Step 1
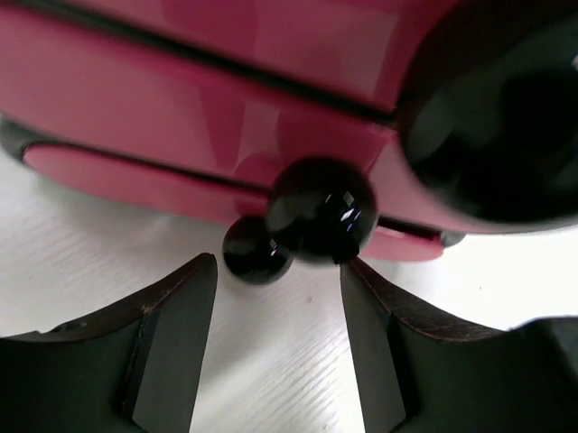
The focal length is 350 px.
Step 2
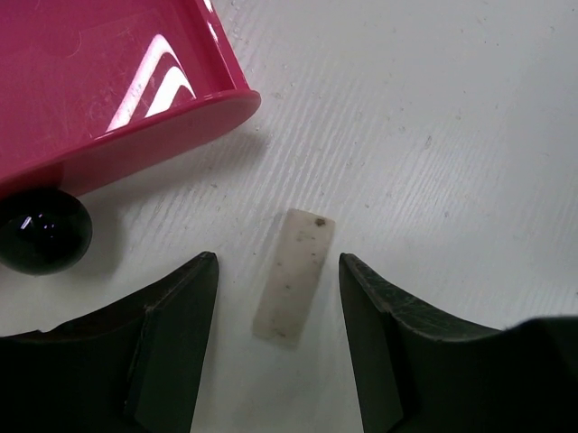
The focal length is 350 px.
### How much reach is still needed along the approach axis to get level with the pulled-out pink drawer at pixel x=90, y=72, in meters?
0.058 meters

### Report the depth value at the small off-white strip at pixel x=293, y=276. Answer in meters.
0.156 meters

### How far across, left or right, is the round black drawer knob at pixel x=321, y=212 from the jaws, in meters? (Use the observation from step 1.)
right by 0.013 meters

